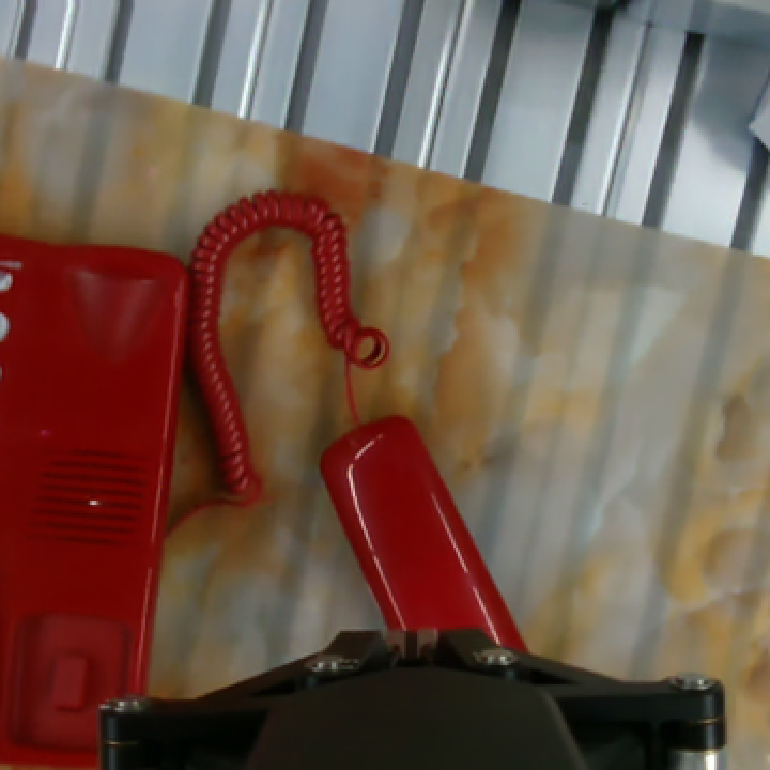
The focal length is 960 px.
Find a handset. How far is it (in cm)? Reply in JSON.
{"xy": [422, 565], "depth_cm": 40.0}
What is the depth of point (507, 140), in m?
0.418
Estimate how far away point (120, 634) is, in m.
0.382
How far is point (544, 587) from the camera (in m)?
0.431
